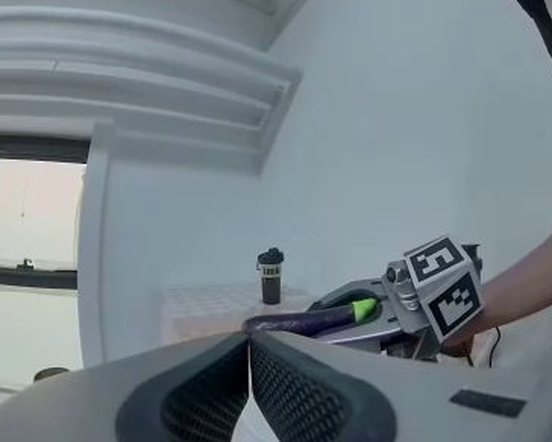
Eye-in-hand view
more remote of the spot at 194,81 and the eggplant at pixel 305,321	spot at 194,81
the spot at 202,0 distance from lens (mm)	1249
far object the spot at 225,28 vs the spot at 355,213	spot at 225,28
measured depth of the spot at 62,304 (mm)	1046
